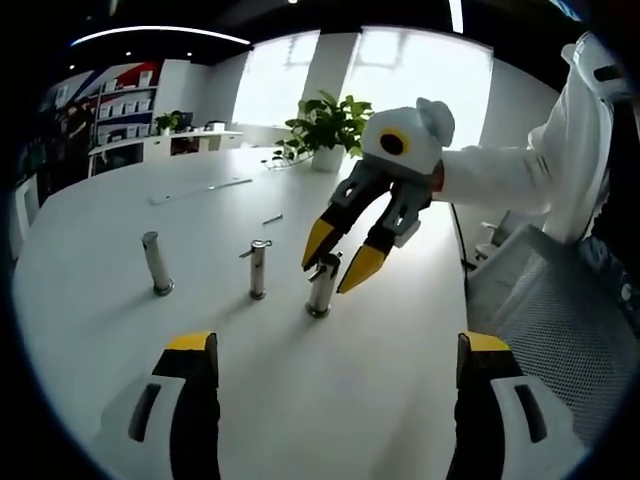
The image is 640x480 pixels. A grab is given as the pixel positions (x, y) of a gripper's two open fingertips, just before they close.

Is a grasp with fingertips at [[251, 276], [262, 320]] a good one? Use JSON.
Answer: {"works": false, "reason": "finger_hits_object"}

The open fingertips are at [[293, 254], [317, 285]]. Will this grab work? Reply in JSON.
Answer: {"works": false, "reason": "misses"}

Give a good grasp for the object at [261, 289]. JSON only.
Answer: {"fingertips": [[228, 261], [285, 281]]}

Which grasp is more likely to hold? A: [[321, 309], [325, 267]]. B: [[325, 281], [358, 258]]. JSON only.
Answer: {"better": "A", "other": "finger_hits_object"}

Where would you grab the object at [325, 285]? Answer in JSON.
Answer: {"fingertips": [[295, 282], [343, 287]]}

